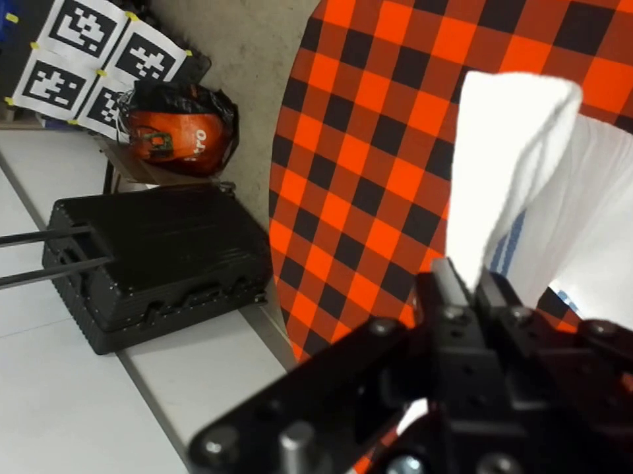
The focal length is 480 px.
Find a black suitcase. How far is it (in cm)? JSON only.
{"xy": [157, 259], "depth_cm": 141.0}
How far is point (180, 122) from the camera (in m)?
1.67
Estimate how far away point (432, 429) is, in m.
0.09
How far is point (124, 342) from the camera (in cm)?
142.1
